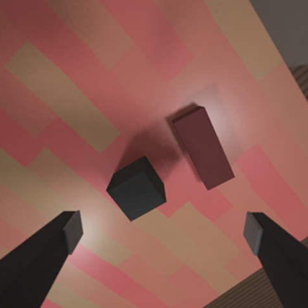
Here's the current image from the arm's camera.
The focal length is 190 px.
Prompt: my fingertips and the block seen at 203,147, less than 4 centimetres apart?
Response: no

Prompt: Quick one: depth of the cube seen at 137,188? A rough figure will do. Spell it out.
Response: sixteen centimetres

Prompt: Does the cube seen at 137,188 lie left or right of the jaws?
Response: left

